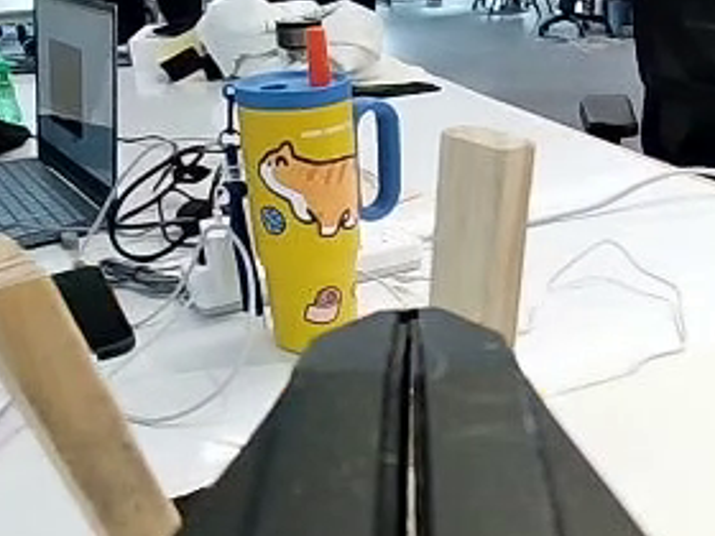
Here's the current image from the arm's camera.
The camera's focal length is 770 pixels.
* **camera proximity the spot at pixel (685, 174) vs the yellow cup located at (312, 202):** The yellow cup located at (312, 202).
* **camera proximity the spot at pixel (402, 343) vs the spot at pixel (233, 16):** The spot at pixel (402, 343).
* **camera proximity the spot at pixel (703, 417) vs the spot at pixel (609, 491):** The spot at pixel (609, 491).
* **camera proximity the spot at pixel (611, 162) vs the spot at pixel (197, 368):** The spot at pixel (197, 368).
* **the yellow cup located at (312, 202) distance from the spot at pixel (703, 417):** 30 cm.
